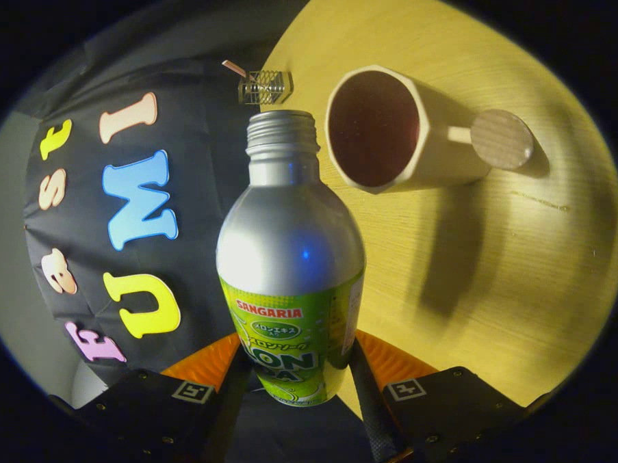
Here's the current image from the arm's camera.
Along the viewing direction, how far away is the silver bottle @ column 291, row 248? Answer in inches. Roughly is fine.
Approximately 3 in.
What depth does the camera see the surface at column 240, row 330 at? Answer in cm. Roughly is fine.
Approximately 9 cm.
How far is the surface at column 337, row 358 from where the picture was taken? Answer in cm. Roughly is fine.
Approximately 10 cm.
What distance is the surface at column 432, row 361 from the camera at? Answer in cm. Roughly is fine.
Approximately 19 cm.
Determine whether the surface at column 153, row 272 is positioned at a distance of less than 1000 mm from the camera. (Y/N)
Y.
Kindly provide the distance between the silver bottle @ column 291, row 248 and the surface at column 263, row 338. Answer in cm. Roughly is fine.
Approximately 5 cm.
